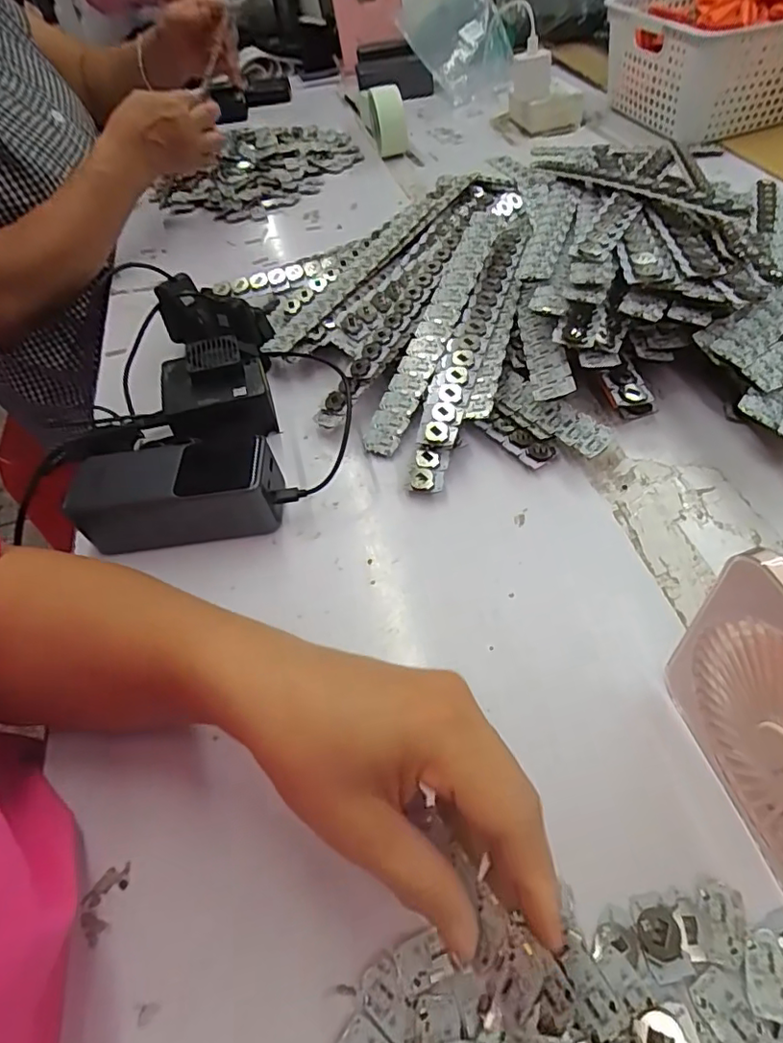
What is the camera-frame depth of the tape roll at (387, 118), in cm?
79.6
